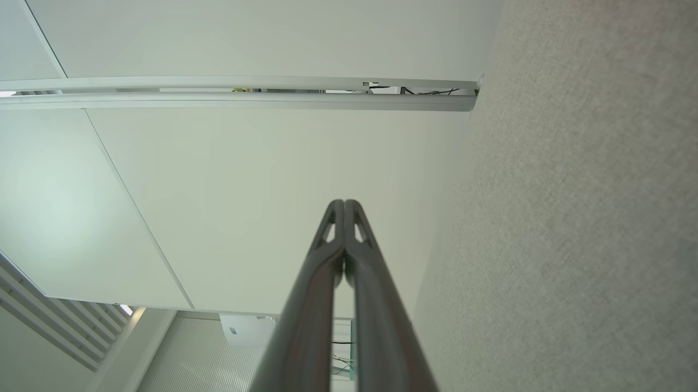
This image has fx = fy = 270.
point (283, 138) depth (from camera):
73.1 cm
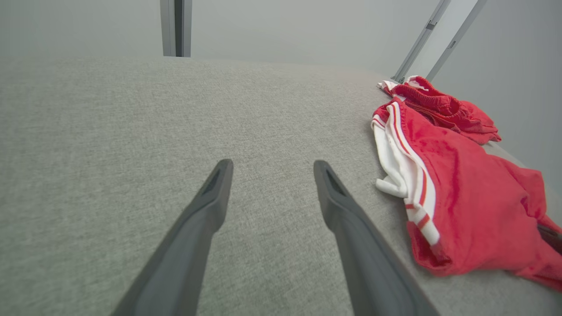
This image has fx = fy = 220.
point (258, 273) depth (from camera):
11.2 cm
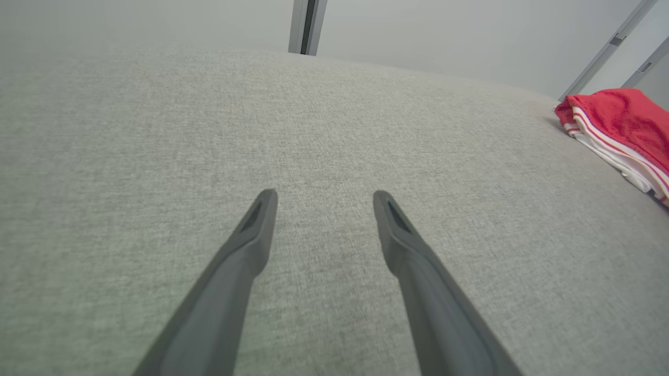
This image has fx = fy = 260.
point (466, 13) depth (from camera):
63.7 cm
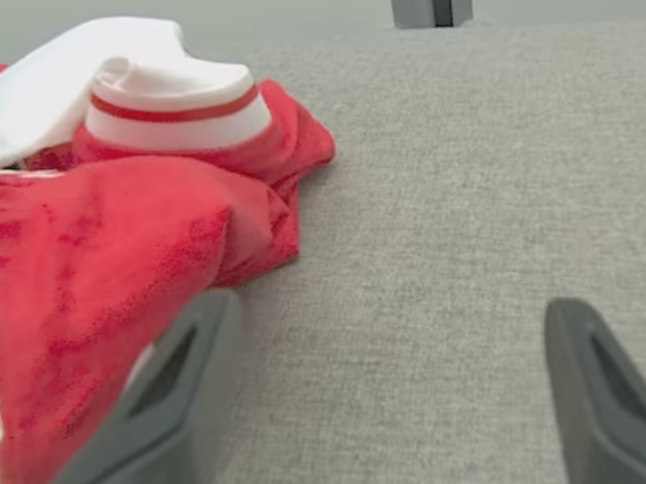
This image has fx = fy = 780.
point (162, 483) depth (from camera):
8.2 cm
